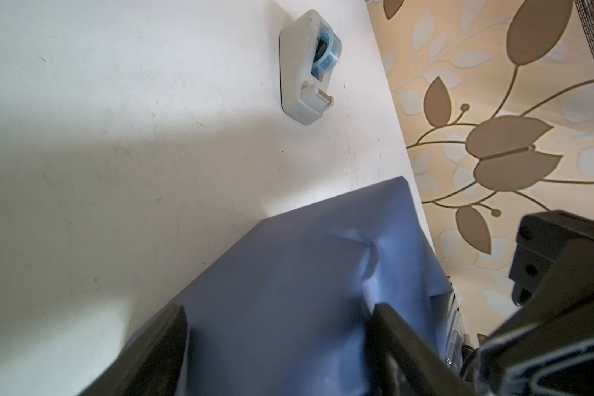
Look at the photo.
Input: Compared to 51 millimeters, is the grey-white tape dispenser at [305, 68] wider? Return a boolean.
Output: True
Input: Find the distance between the grey-white tape dispenser at [305, 68] and the camera.
Output: Around 276 millimeters
